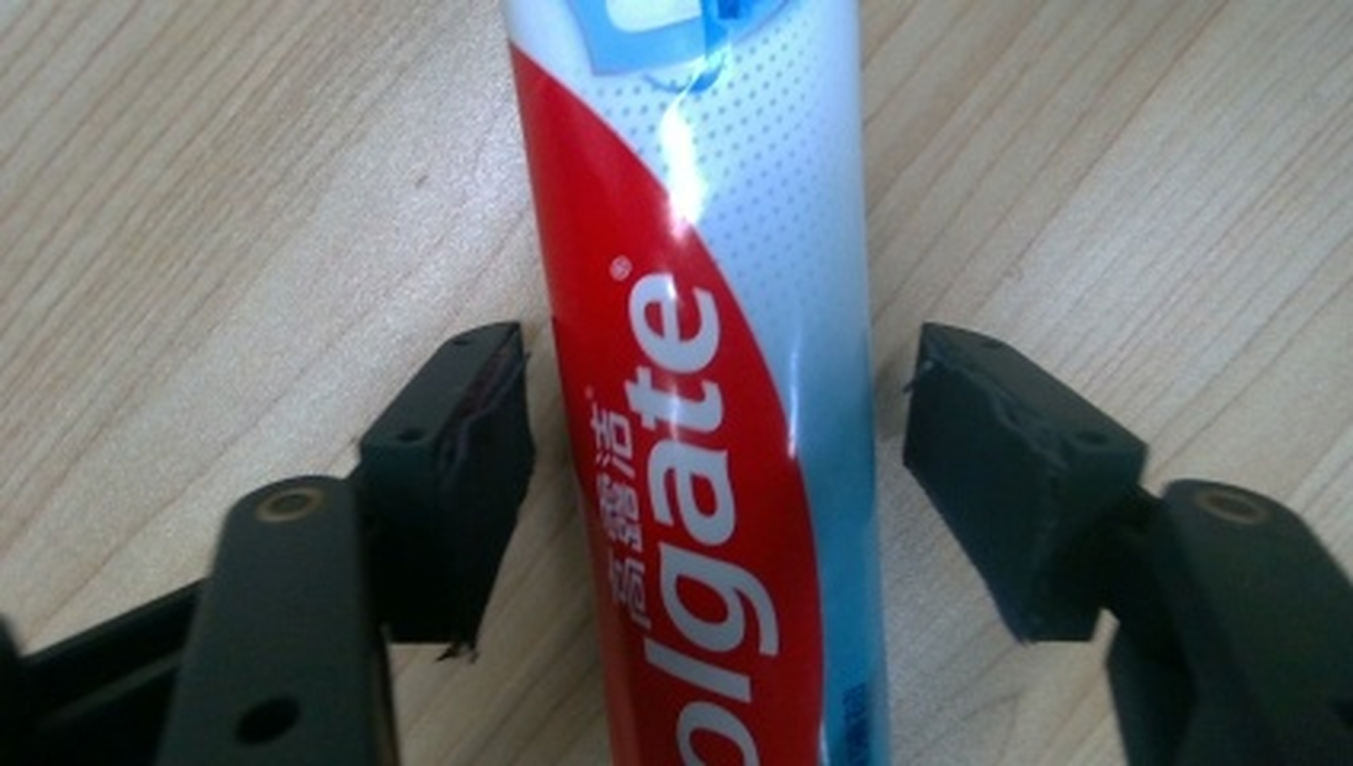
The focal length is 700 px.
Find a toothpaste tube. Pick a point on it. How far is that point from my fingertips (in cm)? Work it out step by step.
Where the fingertips would meet: at (738, 395), depth ≈ 11.2 cm
Toothpaste tube: at (687, 97), depth ≈ 6.1 cm
Forward = object depth − fingertip depth = 6.1 − 11.2 = -5.1 cm
Right of the fingertips ≈ -0.9 cm
Down from the fingertips ≈ -2.7 cm
Straight-line distance = √(forward² + right² + down²) = √((-5.1)² + (-0.9)² + (-2.7)²) = 5.8 cm
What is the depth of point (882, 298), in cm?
10.9
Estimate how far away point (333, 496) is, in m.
0.069
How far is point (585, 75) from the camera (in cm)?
6.4
